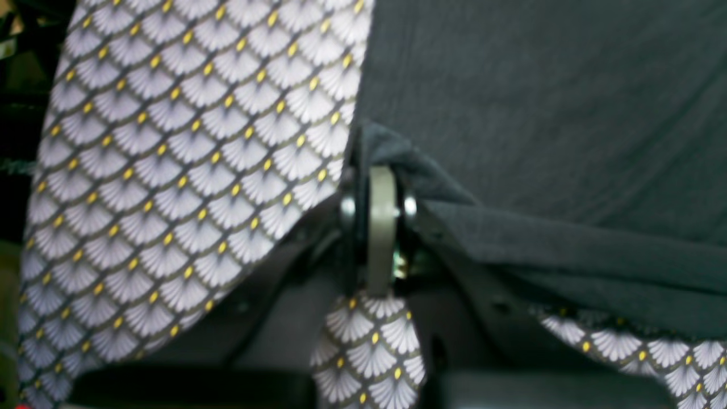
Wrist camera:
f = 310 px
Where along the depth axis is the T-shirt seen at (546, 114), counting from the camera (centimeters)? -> Maybe 20.7 cm.
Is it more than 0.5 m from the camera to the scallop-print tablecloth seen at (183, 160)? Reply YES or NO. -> NO
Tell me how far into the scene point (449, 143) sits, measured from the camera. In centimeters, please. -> Around 21.0 cm.
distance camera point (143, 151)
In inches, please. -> I'd estimate 8.7 in.
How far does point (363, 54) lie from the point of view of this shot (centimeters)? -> Its depth is about 21.5 cm.
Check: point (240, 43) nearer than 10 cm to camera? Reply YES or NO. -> NO
